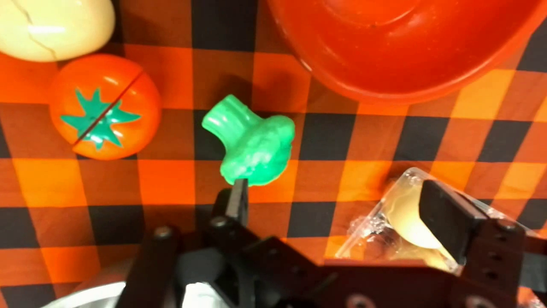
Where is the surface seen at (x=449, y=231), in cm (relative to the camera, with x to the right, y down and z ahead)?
(7.6, 3.3, 13.6)

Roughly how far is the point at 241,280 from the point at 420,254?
0.683 ft

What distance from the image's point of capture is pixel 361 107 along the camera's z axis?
23.9 centimetres

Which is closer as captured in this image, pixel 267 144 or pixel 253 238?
pixel 253 238

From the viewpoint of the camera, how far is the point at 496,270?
0.280 ft

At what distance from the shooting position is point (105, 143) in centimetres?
17.3

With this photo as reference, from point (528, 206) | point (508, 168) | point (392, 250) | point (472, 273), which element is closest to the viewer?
point (472, 273)

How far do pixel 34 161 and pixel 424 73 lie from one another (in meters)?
0.263

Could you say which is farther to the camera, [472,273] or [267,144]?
[267,144]

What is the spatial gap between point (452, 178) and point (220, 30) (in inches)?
9.36

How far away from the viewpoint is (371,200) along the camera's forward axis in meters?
0.285

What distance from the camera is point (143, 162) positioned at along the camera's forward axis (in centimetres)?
23.3

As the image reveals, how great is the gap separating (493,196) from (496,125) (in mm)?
81

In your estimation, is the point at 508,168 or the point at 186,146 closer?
the point at 186,146

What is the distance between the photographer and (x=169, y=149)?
0.758ft

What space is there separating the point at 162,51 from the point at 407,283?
0.184 metres

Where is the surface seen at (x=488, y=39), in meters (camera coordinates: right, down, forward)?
(0.118, -0.064, 0.173)

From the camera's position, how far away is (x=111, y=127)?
0.169 metres

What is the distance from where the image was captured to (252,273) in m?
0.092

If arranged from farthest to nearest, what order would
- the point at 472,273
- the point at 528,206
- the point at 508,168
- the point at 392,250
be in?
the point at 528,206 > the point at 508,168 > the point at 392,250 > the point at 472,273

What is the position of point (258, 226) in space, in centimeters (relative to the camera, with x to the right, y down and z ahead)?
(-1.4, 6.4, 28.0)

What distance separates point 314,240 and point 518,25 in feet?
0.722

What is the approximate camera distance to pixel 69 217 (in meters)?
0.244
